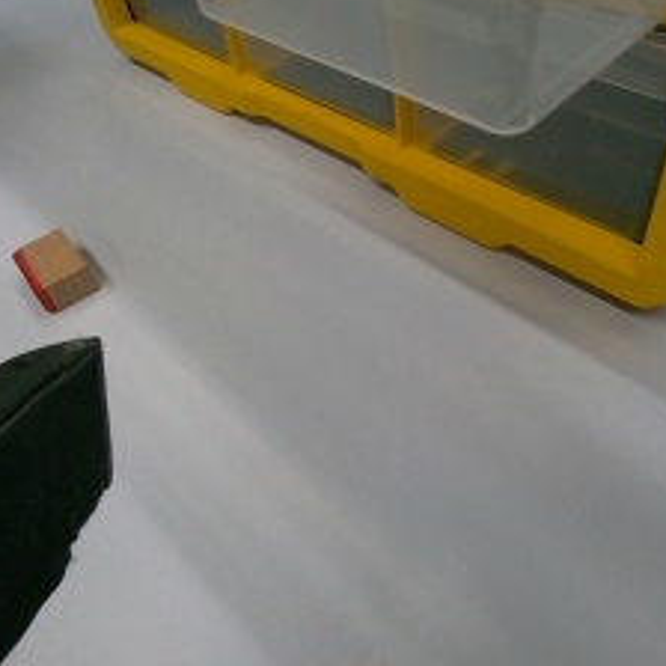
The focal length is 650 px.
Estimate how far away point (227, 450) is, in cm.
23.1
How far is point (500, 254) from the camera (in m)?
0.283
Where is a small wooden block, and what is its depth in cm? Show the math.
Position in the image: (60, 275)
Edges: (30, 286), (81, 256)
Size in the image = √((81 - 30)² + (286 - 256)²) = 59 px
True size ≈ 2.5 cm
Depth = focal length × true size / size in the image = 650 × 2.5 / 59 = 27.5 cm
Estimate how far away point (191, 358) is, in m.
0.261
